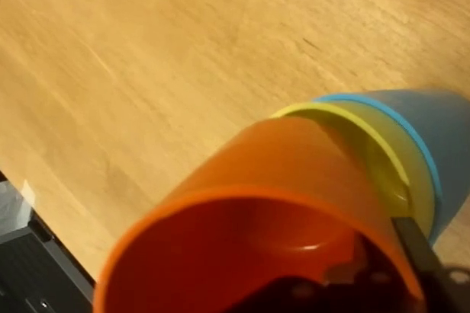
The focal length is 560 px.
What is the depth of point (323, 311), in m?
0.119
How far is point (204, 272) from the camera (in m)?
0.184
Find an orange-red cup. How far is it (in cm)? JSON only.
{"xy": [268, 215], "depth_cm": 20.6}
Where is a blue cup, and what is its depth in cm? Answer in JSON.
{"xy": [438, 116], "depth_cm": 22.4}
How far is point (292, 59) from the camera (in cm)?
32.2
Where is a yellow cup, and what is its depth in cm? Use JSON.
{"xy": [381, 145], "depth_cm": 19.1}
